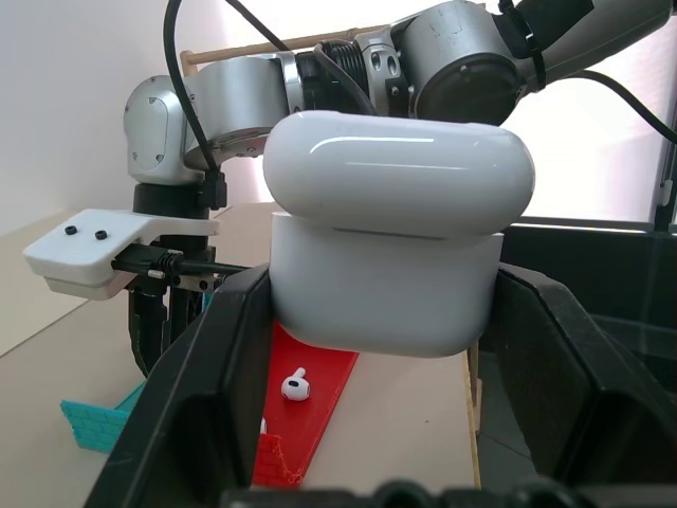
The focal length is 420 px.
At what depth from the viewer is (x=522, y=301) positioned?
0.254ft

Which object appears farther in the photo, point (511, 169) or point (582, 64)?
point (582, 64)

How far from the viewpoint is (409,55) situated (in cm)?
24.6

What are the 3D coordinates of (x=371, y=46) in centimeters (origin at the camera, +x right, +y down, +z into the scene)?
(2.0, -12.4, 24.3)

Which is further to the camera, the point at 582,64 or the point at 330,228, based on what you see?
the point at 582,64

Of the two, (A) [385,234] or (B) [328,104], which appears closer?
(A) [385,234]

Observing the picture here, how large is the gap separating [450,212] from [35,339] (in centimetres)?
43.2

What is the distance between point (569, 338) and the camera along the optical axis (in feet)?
0.210

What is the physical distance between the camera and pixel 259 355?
0.083 m

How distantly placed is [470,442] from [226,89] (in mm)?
240

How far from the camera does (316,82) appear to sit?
0.804 ft

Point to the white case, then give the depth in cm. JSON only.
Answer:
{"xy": [391, 238], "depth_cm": 8.4}

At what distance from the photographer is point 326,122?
76mm

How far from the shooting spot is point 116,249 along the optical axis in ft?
0.643

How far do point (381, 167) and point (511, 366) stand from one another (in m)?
0.047

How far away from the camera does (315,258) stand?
0.285ft

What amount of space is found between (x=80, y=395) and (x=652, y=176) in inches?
51.82

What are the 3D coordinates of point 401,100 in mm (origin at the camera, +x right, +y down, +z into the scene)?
(38, -94, 250)
